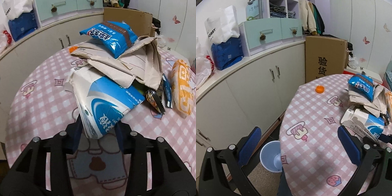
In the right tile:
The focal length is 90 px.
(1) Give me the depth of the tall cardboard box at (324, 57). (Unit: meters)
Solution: 0.897
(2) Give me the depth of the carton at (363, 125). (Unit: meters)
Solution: 0.167
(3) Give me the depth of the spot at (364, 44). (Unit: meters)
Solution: 0.971
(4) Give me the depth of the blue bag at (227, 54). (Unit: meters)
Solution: 0.475
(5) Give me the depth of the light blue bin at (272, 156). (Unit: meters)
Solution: 0.708
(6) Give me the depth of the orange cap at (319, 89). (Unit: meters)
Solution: 0.311
